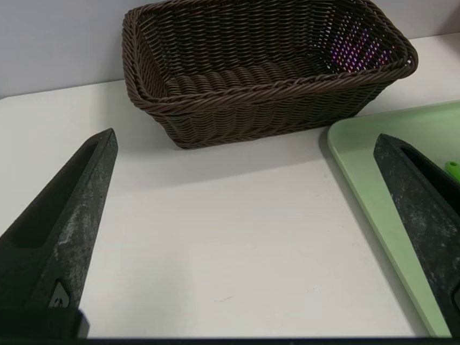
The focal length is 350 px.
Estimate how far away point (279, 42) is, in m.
0.491
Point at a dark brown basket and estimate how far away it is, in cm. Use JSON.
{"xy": [255, 63], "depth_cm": 50.2}
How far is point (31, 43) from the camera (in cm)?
44.9
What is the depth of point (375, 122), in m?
0.421
